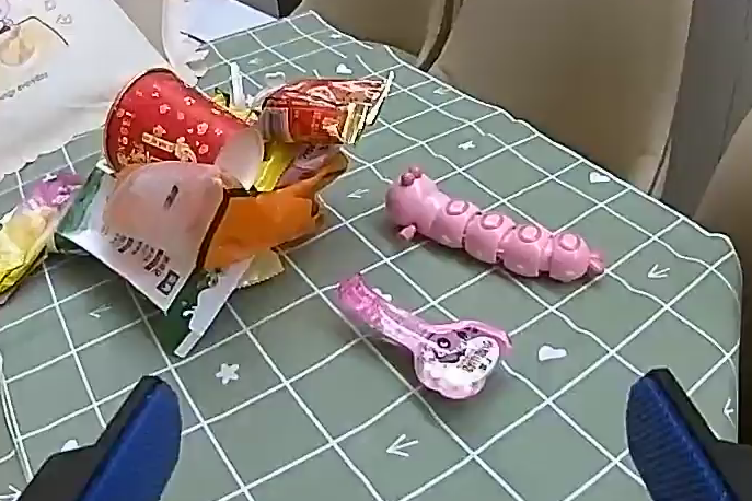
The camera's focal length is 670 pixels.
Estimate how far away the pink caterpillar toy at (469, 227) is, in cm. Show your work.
Physical size ~ 13.5 cm
Endpoints: (388, 193), (584, 276)
Size in the image = sqrt((584 - 388)**2 + (276 - 193)**2) = 213 px
Distance from the camera = focal length * physical size / size in the image = 670 * 13.5 / 213 = 42.5 cm
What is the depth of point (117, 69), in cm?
62.6
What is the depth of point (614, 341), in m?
0.355
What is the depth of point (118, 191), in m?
0.358
